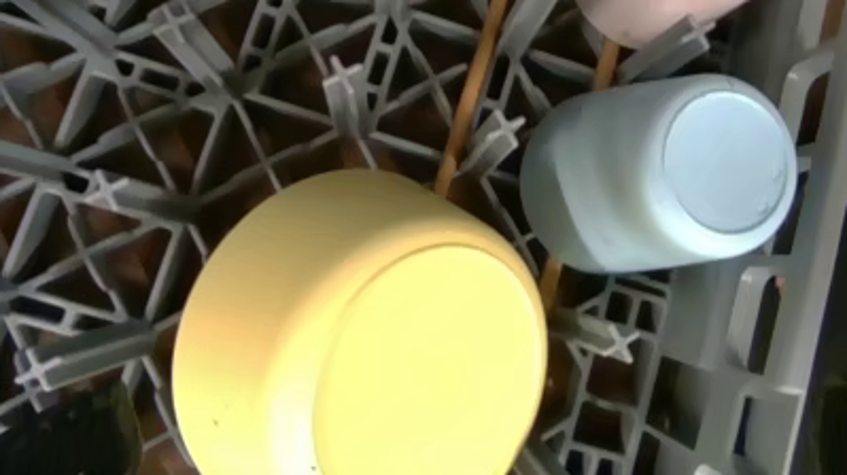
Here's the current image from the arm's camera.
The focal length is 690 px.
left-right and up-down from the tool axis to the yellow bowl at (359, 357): Left by 0.031 m, down by 0.049 m.
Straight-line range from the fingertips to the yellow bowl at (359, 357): 0.089 m.
